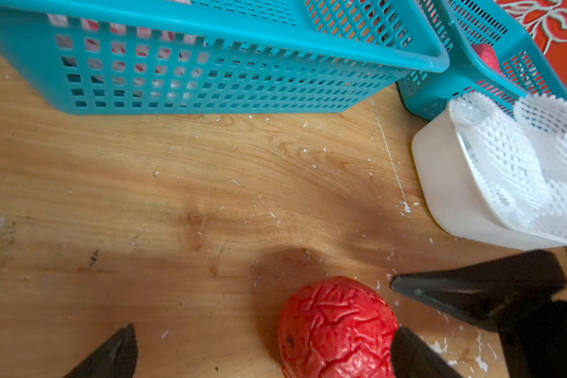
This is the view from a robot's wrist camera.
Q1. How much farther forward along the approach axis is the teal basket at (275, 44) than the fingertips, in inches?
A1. 3.4 inches more.

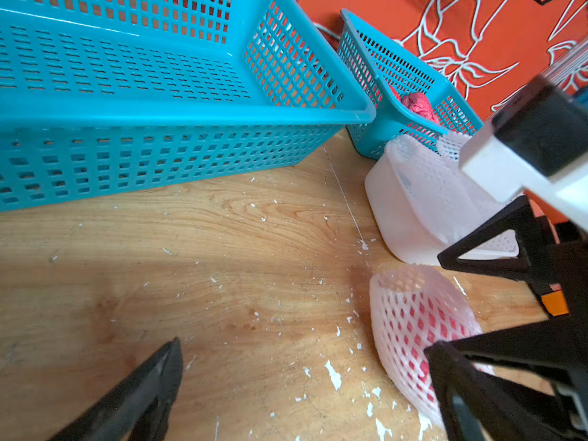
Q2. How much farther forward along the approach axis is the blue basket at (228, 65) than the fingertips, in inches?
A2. 13.3 inches more.

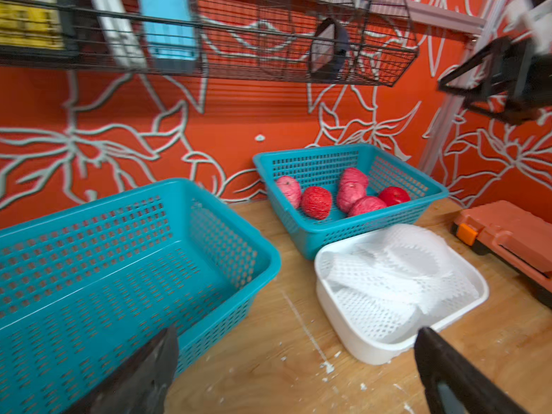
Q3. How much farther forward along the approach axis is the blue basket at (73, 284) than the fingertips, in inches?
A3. 7.4 inches more.

